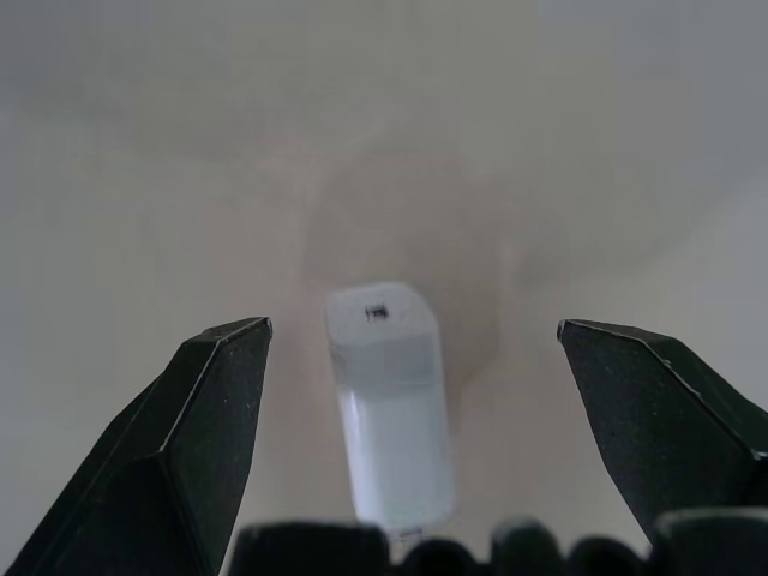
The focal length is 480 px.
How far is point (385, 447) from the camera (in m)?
0.108
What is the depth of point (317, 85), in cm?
11.4
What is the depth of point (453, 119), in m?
0.122
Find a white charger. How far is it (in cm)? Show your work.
Location: (388, 402)
Edge pixels: (375, 285), (413, 532)
Size in the image = sqrt((413 - 375)^2 + (532 - 285)^2) = 250 px
Physical size ≈ 6.0 cm
Depth = focal length * physical size / size in the image = 480 * 6.0 / 250 = 11.5 cm
